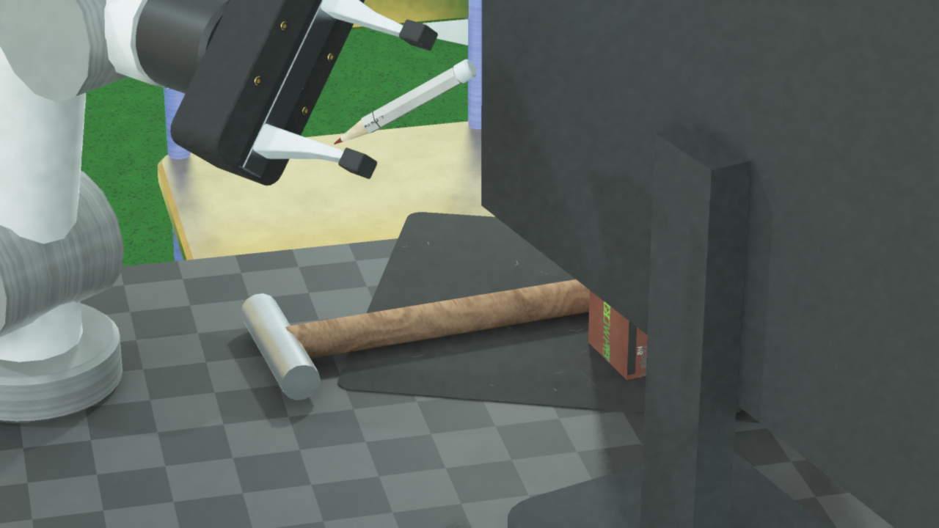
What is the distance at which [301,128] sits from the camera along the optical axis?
1322 mm

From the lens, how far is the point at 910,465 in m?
1.169

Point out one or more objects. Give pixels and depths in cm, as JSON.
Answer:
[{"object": "pencil", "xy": [411, 100], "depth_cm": 124.1}]

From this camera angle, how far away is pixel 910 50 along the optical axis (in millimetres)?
1096

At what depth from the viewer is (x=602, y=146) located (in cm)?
137.8

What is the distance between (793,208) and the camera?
1213mm

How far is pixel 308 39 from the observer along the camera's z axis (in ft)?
4.259

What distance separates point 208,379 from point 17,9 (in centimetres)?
32.2

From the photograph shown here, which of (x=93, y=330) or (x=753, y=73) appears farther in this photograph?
(x=93, y=330)

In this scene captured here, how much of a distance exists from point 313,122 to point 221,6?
281.4 centimetres

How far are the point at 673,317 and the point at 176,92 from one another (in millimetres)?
1601

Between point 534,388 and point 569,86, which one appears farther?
point 534,388

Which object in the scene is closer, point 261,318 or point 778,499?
point 778,499

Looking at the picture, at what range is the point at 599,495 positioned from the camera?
1.443 meters

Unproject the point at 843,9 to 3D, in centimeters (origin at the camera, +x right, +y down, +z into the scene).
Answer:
(18.3, -12.4, 113.6)

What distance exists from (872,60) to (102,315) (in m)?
0.669

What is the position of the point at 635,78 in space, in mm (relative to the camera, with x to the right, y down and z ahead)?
(95, -106, 1327)

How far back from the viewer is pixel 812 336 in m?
1.223
